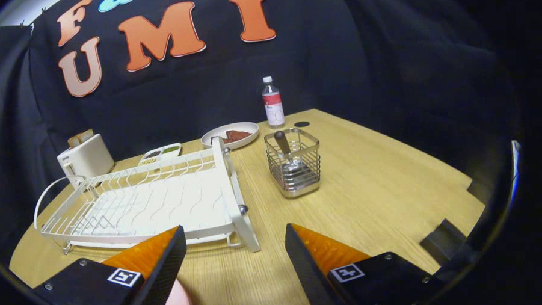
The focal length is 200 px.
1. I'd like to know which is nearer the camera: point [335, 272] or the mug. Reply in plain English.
I can't answer that: there isn't a mug in the photo.
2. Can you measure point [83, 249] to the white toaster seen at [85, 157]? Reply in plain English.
That's roughly 34.3 cm.
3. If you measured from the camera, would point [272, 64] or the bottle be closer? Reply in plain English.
It's the bottle.
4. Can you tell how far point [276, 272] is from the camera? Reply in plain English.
I'd say 19.0 cm.
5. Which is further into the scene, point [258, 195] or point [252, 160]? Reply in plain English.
I think point [252, 160].
